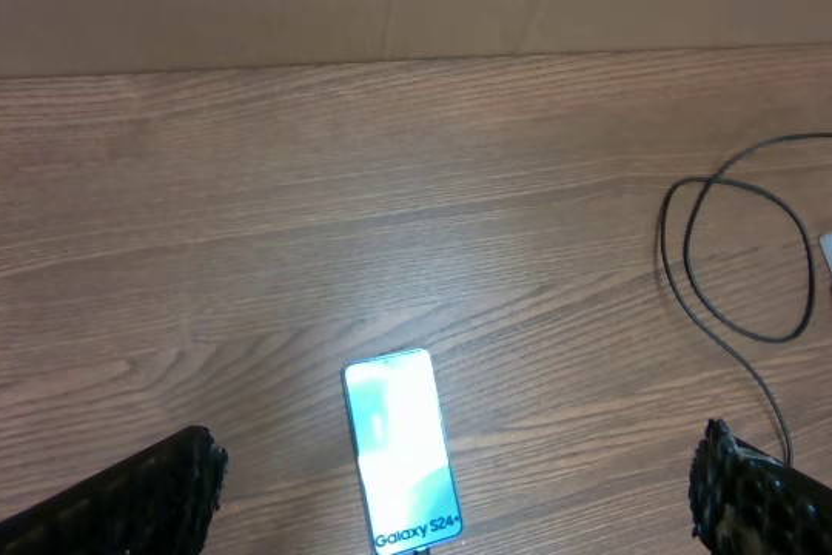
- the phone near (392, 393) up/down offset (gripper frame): 20.6 centimeters down
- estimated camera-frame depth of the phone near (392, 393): 43.0 centimeters
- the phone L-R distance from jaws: 6.1 centimeters to the left
